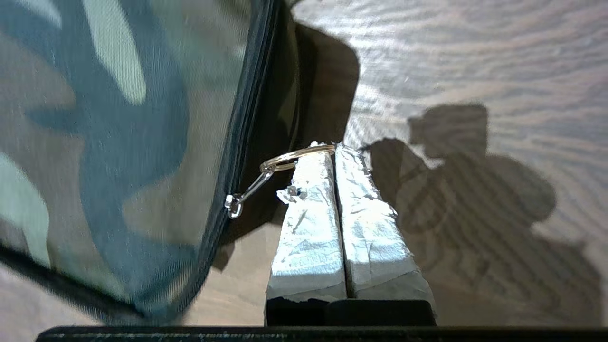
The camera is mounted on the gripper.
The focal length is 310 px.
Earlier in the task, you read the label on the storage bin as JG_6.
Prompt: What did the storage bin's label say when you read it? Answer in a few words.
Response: It said JG_6.

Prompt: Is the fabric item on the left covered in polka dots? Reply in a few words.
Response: No, it has a camouflage pattern.

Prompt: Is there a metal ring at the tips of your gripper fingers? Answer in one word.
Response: Yes

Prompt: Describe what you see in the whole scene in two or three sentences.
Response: A camouflage fabric item with dark edging lies on the left, on a surface with wood grain. My two fingers, wrapped in silvery material, reach in from the bottom, with a ring linked to a small metal pull at their tips. Strong light casts dark shadows on the surface to the right.

Prompt: How far are the surface at [592, 226] and the slider at [232, 205] from each other, in cm? Round it.
Response: 30 cm

Prompt: For the surface at [479, 287] and the slider at [232, 205], whose distance to the camera is larger?
Response: the surface at [479, 287]

